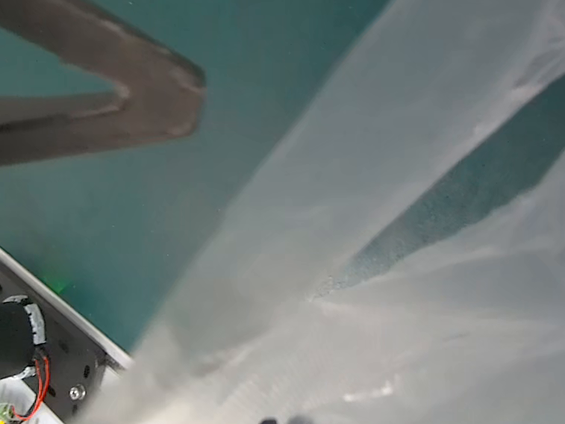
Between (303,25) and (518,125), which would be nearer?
(518,125)

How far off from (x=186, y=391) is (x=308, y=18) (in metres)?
0.274

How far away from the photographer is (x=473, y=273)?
30.0 centimetres

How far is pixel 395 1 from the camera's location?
31.8 cm

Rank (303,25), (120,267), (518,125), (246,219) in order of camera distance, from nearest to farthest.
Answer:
(518,125) → (303,25) → (246,219) → (120,267)

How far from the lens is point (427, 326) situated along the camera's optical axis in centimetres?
31.2

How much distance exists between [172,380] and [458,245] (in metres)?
0.236

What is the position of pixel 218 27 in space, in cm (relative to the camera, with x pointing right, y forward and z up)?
(-5.1, 38.6, 13.6)

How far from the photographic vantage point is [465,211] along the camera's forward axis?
0.303 meters

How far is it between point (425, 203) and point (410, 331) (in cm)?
7.4

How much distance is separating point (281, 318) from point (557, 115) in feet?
0.684

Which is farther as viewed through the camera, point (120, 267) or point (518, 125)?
point (120, 267)

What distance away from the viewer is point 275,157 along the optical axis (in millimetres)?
361

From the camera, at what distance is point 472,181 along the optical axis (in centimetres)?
30.1

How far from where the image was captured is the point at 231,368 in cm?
37.3

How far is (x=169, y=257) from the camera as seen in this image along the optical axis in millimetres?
410

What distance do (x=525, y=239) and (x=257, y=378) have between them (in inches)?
7.70

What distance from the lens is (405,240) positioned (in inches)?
12.64

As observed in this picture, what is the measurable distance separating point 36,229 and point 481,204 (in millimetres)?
408

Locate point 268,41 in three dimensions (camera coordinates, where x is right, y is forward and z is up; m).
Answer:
(-0.010, 0.364, 0.119)

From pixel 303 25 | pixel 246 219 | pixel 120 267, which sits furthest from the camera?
pixel 120 267

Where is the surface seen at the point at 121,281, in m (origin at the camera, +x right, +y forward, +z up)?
(-0.139, 0.436, -0.054)
